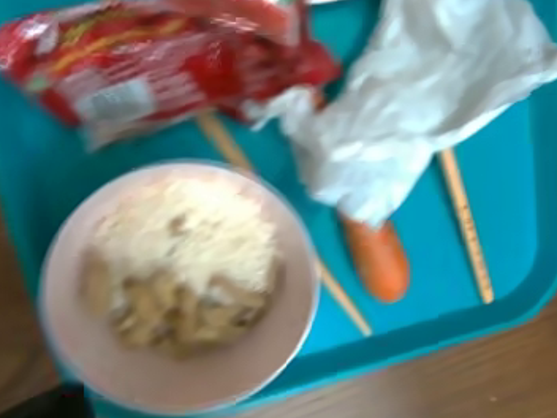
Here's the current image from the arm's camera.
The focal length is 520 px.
1. To line the carrot at (x=380, y=255) up horizontally with the red wrapper at (x=155, y=56) in the image, which way should it not slide, left or right? Return JSON.
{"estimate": "right"}
2. Suppose the tissue at (x=416, y=86) is dragged straight away from the red wrapper at (x=155, y=56). Which way does it move in the camera's view, left or right? Return JSON.
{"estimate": "right"}
3. If one sentence says the tissue at (x=416, y=86) is not left of centre and another says the tissue at (x=416, y=86) is not right of centre, which sentence is correct, the first or the second? Return JSON.
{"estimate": "the first"}
4. If y grows downward from the top of the photo, does the carrot at (x=380, y=255) have a smaller y than the tissue at (x=416, y=86)? Return JSON.
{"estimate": "no"}
